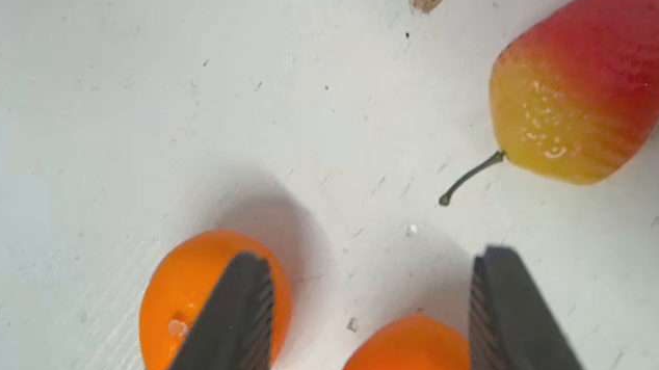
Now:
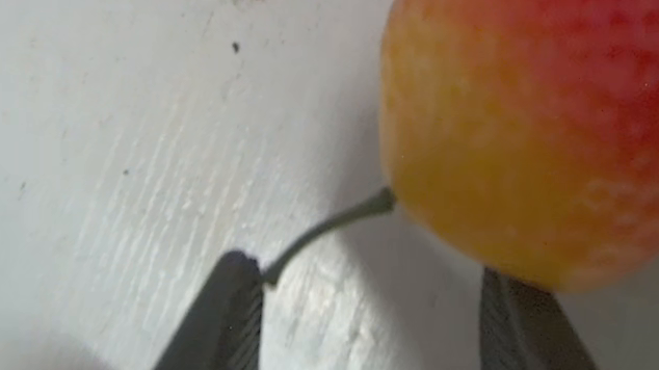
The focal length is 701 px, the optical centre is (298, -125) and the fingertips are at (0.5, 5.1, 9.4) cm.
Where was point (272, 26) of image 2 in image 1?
[430, 29]
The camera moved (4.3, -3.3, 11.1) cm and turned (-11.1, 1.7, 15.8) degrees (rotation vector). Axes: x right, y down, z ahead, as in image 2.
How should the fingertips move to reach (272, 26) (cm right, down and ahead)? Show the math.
Same point in image 1: (430, 29)
Lens distortion: small
Corrected for the turn = (430, 29) rotated by (11.1, -1.7, -15.8) degrees = (424, -146)
Disparity in y = -146 - 26 = -172 px
Pixels from centre = -146 - (-125) = -21 px
Depth = (focal length * move down - pixels from centre * move ahead) / disparity = (701 * (-3.3) - (-21) * 11.1) / (-172) = (-2313.3 - (-233.1)) / (-172) = -2080.2 / (-172) = 12.1 cm
Right of the camera: about -0.4 cm
Down from the camera: about 2.4 cm
Offset = (right, down, depth) - fingertips = (-0.4, 2.4, 12.1) - (0.5, 5.1, 9.4) = (-0.9, -2.7, 2.7) cm
Between the fingers? no
